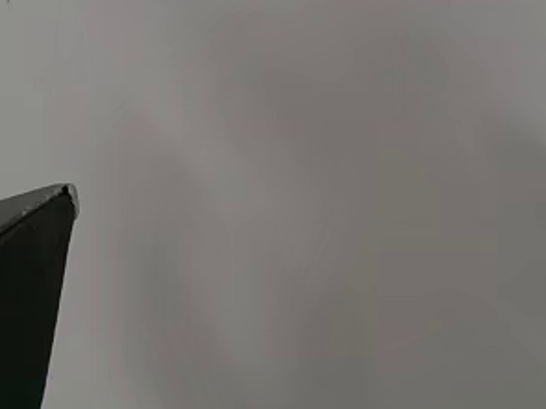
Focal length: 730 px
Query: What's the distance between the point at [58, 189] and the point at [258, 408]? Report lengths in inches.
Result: 2 in.
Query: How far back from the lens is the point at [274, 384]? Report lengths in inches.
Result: 5 in.
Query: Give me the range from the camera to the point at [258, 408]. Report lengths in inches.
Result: 5 in.
